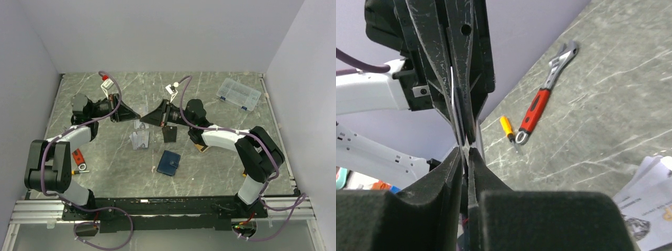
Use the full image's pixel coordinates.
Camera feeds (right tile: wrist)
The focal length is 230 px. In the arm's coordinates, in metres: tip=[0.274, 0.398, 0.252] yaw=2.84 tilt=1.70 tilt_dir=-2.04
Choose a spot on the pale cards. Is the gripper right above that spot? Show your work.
Pale cards: at (664, 209)
Where the gripper would land: (650, 250)
Error right in the picture ≈ 0.035 m
Error up in the picture ≈ 0.025 m
Picture right, in the arm's axes = (cos(yaw), sin(yaw)) = (cos(2.84), sin(2.84)) = (-0.955, 0.297)
Picture up, in the arm's axes = (-sin(yaw), cos(yaw)) = (-0.297, -0.955)
Move = error right * picture right + error up * picture up = 0.035 * (-0.955, 0.297) + 0.025 * (-0.297, -0.955) = (-0.041, -0.013) m
Goal = tip + move = (0.274, 0.398) + (-0.041, -0.013) = (0.233, 0.385) m
Length of the move = sqrt((-0.041)^2 + (-0.013)^2) = 0.043 m
Lined up (within 0.02 m)? 0.043 >= 0.02, so no
